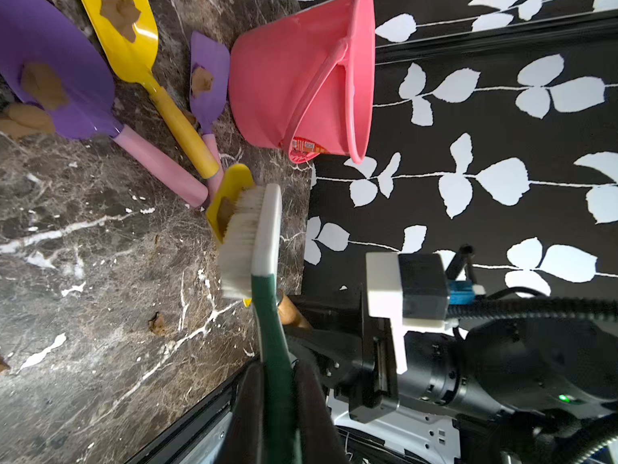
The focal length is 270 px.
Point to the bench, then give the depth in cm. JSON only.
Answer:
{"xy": [79, 334], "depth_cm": 20.8}

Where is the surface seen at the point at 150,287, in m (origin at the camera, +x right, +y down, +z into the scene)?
(-0.171, 0.056, 0.274)

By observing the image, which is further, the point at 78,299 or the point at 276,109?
the point at 276,109

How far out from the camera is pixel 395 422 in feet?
1.522

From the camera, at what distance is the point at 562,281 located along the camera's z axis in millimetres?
693

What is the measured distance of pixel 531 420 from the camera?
24.3 cm

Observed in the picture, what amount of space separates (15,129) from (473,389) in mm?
372

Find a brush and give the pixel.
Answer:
(263, 254)

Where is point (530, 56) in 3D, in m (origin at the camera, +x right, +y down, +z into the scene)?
(0.526, -0.397, 0.715)

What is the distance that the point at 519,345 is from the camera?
197 mm

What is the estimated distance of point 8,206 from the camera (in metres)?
0.155

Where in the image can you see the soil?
(227, 209)

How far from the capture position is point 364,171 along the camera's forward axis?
82.5 centimetres

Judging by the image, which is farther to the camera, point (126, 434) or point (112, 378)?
point (126, 434)

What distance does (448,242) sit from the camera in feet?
2.493

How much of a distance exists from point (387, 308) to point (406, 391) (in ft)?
0.327

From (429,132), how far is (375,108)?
0.161m

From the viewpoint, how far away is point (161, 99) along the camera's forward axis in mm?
245

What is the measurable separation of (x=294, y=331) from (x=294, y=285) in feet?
1.659

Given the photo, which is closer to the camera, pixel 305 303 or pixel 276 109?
pixel 305 303
